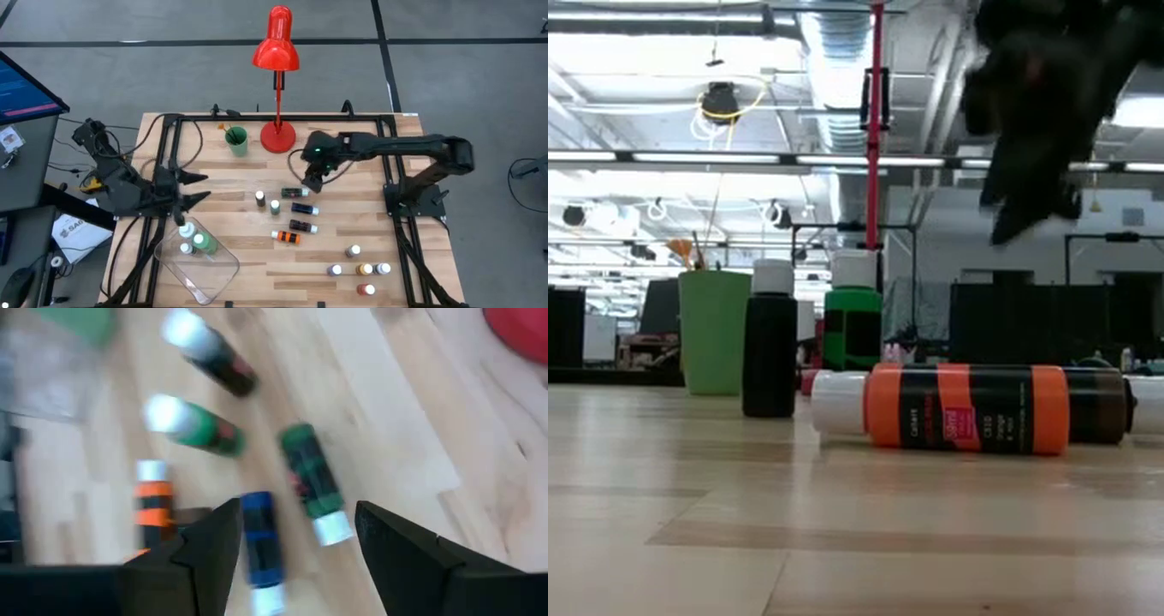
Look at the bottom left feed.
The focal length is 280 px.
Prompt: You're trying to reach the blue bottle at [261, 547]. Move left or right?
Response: left

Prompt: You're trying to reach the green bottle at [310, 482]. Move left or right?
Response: right

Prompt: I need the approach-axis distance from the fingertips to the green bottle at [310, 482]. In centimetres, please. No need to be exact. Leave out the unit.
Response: 10

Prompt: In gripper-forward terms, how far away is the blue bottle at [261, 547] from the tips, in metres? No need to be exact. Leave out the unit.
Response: 0.09

